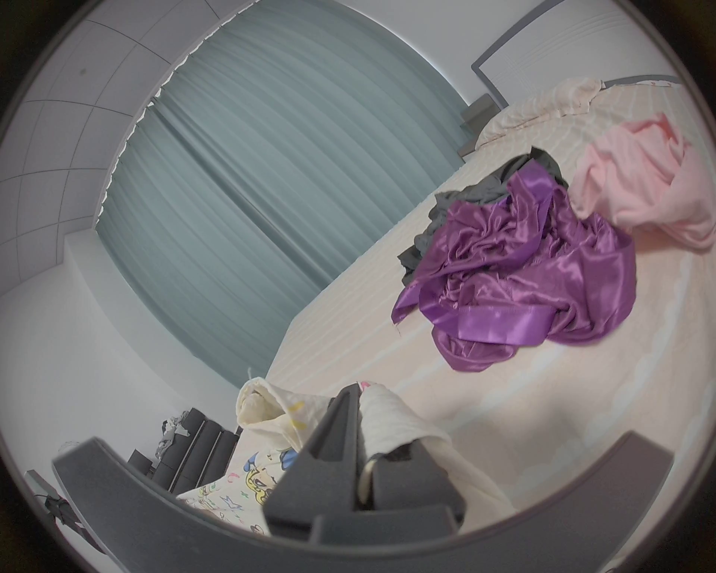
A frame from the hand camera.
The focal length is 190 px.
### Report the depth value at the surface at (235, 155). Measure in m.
1.032 m

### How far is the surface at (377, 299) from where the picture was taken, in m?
0.477 m

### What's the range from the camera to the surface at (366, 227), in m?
1.266 m

